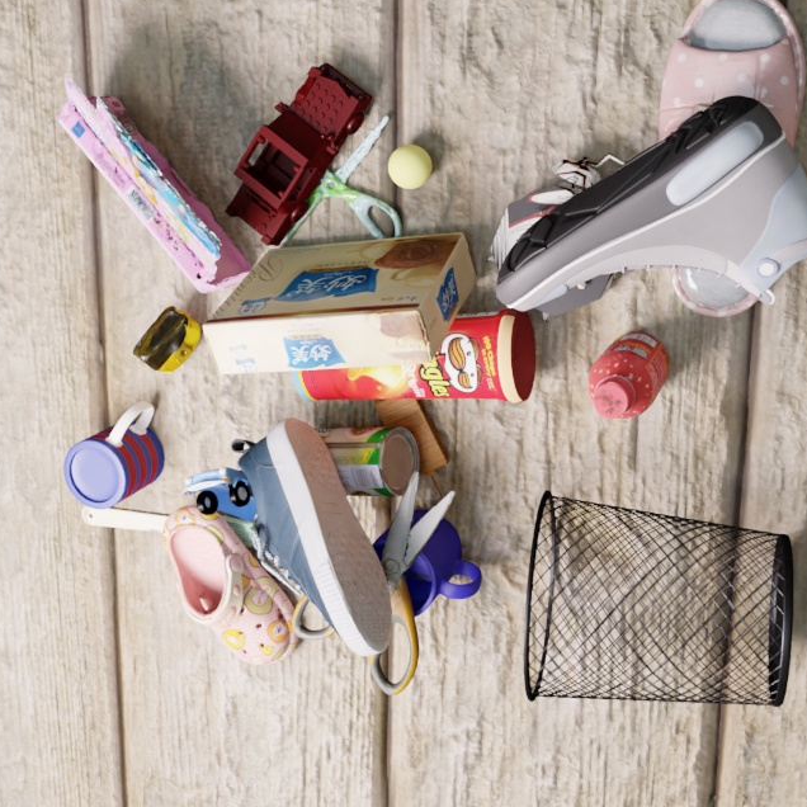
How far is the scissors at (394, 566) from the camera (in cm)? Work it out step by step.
Opposite edges: (416, 474), (305, 638)
Real span parallel to the image plane: about 18.4 cm
Apparent span = sqrt((416 - 305)^2 + (638 - 474)^2) = 198 px
Focal length: about 1160 px
Distance = focal length * real span / apparent span = 1160 * 18.4 / 198 = 107.8 cm
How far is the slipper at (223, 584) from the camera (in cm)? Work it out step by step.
Opposite edges: (168, 515), (286, 655)
Real span parallel to the image plane: about 19.0 cm
Apparent span = sqrt((286 - 168)^2 + (655 - 515)^2) = 183 px
Distance = focal length * real span / apparent span = 1160 * 19.0 / 183 = 120.4 cm
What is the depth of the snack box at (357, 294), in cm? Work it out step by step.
Opposite edges: (209, 315), (469, 292)
Real span parallel to the image plane: about 23.5 cm
Apparent span = sqrt((469 - 209)^2 + (315 - 292)^2) = 261 px
Distance = focal length * real span / apparent span = 1160 * 23.5 / 261 = 104.4 cm
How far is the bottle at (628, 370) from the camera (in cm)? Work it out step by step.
Opposite edges: (632, 331), (632, 418)
Real span parallel to the image plane: about 7.4 cm
Apparent span = 418 - 331 = 87 px
Distance = focal length * real span / apparent span = 1160 * 7.4 / 87 = 98.7 cm
